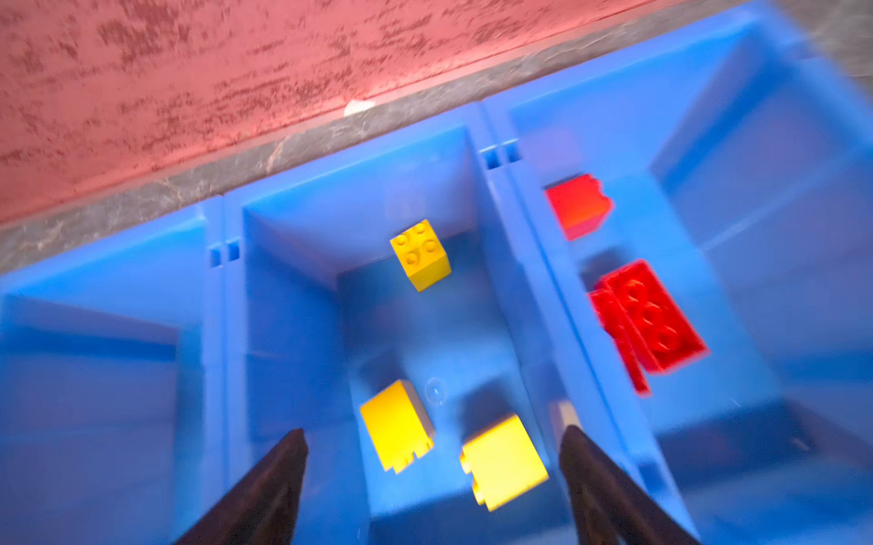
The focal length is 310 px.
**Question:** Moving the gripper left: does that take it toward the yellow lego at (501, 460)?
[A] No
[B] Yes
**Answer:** A

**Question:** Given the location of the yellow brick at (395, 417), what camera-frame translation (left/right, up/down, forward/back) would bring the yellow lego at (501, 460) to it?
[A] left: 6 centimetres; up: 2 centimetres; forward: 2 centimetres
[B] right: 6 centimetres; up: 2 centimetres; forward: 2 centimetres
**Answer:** A

